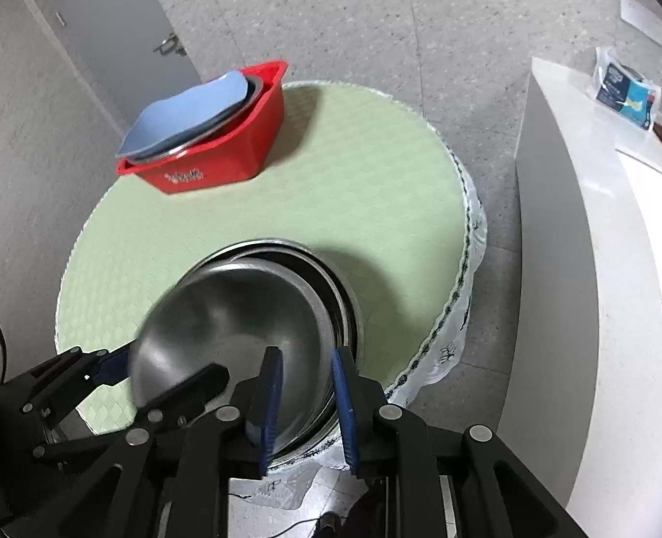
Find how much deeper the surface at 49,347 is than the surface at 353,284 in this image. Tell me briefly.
Around 100.6 cm deeper.
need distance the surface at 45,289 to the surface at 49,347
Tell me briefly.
Best guess: 38.8 cm.
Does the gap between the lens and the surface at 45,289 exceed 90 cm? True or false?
true
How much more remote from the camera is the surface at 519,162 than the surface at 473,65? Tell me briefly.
Around 14.0 cm, I think.
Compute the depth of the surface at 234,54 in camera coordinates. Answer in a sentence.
That's 81.4 cm.
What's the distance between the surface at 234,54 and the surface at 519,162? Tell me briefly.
About 99.9 cm.
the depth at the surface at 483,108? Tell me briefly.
71.5 cm.
